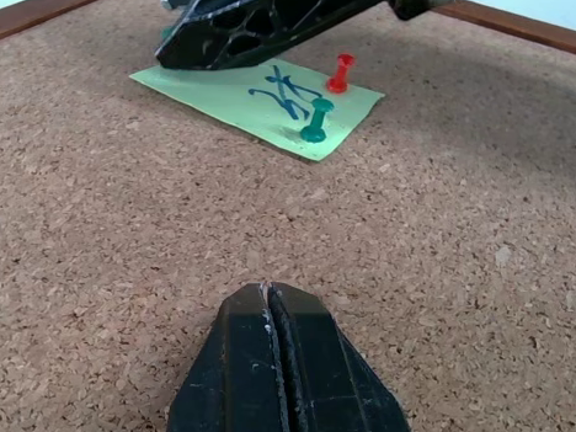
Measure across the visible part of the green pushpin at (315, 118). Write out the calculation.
True span ≈ 1.3 cm
Opposite edges: (311, 142), (319, 99)
Apparent span = √((319 − 311)² + (142 − 99)²) = 44 px
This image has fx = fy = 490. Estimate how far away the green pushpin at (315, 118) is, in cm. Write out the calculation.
Distance = focal length × true span ÷ apparent span = 490 × 1.3 ÷ 44 = 14.5 cm
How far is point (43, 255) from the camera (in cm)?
11.4
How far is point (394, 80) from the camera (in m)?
0.18
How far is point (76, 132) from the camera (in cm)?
14.6
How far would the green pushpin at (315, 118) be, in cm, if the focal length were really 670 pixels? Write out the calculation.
Distance = focal length × true span ÷ apparent span = 670 × 1.3 ÷ 44 = 19.8 cm
